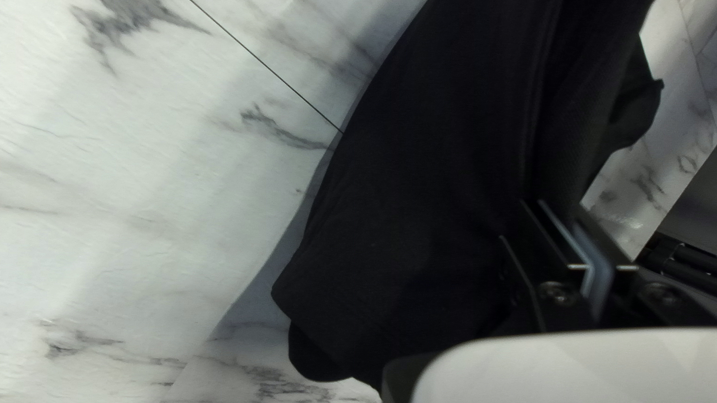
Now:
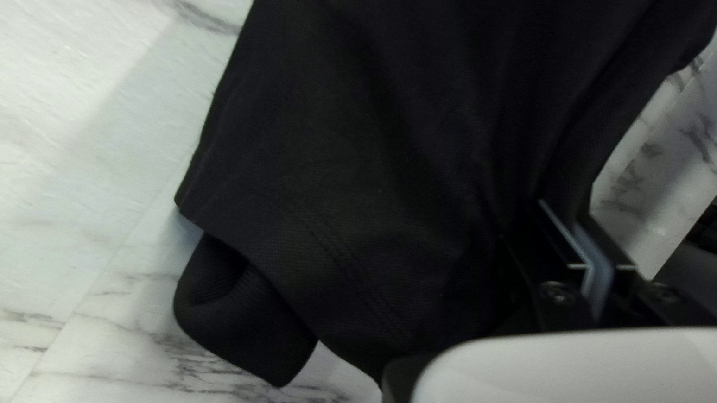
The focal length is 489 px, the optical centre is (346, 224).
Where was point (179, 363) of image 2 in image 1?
[260, 387]
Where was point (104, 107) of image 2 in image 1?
[226, 208]
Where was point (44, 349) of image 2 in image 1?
[171, 384]
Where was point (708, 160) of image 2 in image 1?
[652, 200]
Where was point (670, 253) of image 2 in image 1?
hidden
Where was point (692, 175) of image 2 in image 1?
[639, 212]
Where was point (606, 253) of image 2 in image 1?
on the gripper
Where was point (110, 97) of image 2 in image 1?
[230, 201]
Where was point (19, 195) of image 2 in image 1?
[165, 274]
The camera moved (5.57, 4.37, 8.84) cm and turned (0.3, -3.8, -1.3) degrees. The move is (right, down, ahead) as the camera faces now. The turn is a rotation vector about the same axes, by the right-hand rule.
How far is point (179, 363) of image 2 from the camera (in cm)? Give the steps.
In image 1: (260, 387)
Lens distortion: small
Corrected for the turn = (260, 387) rotated by (-0.3, 3.8, 1.3) degrees = (289, 387)
Shift in x = 289 − 179 = 110 px
Pixels from centre = 289 − 346 = -57 px
Depth = (focal length × move right − pixels from centre × move ahead) / shift = (489 × 5.57 − (-57) × 8.84) / 110 = (2723.73 − (-503.88)) / 110 = 3227.61 / 110 = 29.3 cm
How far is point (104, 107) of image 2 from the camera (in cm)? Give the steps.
In image 1: (226, 208)
Lens distortion: small
Corrected for the turn = (226, 208) rotated by (-0.3, 3.8, 1.3) degrees = (260, 208)
Shift in x = 260 − 104 = 156 px
Pixels from centre = 260 − 346 = -86 px
Depth = (focal length × move right − pixels from centre × move ahead) / shift = (489 × 5.57 − (-86) × 8.84) / 156 = (2723.73 − (-760.24)) / 156 = 3483.97 / 156 = 22.3 cm
